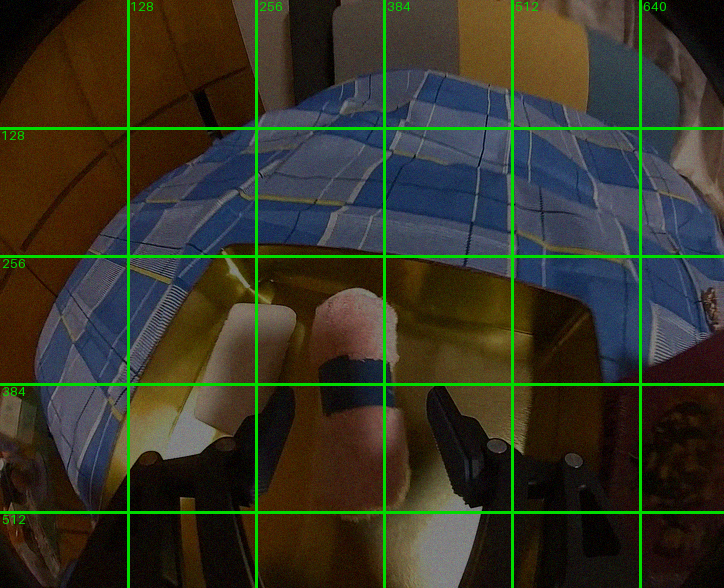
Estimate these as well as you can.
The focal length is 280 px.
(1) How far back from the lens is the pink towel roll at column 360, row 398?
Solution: 13.1 cm
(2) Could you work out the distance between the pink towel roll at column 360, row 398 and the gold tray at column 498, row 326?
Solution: 11.7 cm
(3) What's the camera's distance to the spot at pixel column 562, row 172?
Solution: 31.3 cm
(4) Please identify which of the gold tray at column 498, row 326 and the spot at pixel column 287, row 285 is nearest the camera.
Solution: the gold tray at column 498, row 326
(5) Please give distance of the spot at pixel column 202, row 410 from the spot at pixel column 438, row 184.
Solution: 32.0 cm
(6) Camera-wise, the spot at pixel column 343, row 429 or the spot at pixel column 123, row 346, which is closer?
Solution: the spot at pixel column 343, row 429
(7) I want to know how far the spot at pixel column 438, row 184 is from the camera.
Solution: 28.5 cm
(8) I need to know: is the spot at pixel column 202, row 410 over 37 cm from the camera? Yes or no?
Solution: no
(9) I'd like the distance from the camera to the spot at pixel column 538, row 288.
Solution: 14.1 cm
